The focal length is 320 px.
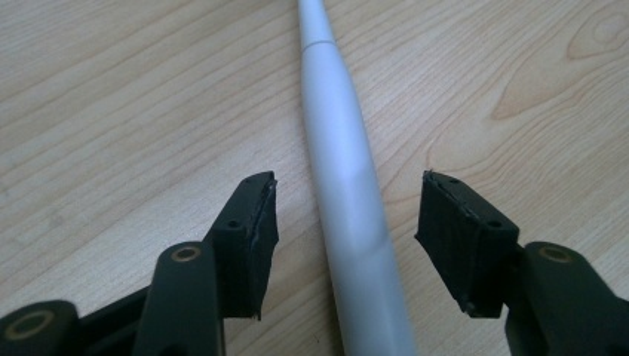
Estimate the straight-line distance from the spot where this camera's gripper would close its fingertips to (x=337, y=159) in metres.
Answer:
0.019

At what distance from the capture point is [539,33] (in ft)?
0.541

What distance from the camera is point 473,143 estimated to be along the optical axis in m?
0.149

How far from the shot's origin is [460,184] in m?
0.087

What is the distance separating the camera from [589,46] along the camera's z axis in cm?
16.5

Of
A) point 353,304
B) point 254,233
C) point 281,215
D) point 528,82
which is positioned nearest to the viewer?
point 254,233

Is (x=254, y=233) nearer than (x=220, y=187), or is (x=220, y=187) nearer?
(x=254, y=233)

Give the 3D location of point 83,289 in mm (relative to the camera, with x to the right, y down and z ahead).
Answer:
(-91, 44, 126)

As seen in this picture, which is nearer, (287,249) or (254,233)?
(254,233)

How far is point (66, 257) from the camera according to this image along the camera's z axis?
128 millimetres

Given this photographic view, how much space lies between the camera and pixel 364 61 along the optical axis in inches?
6.11

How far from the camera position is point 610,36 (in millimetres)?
167

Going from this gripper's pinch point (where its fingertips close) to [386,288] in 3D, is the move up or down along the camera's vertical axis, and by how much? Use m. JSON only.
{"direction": "down", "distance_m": 0.031}

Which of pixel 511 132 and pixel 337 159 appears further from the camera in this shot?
pixel 511 132

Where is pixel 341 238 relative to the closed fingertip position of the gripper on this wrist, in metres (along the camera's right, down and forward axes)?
(0.001, 0.015, 0.007)

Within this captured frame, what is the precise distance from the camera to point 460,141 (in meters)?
0.149

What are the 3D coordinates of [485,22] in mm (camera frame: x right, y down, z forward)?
(88, -80, 164)

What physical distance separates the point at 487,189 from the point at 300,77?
0.327ft

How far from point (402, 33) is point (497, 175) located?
83 mm

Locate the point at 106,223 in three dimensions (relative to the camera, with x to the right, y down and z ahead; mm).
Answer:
(-86, 18, 132)

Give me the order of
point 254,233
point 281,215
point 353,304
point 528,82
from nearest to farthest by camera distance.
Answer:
point 254,233 → point 353,304 → point 281,215 → point 528,82

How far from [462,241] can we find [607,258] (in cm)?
11.6

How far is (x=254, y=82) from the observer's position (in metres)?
0.149

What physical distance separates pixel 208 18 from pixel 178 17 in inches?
0.55

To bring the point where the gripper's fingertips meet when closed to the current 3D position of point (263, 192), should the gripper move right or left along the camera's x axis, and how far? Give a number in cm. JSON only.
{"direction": "left", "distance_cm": 2.4}

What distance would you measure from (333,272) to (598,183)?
13.2 centimetres

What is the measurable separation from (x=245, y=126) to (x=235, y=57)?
0.035 m
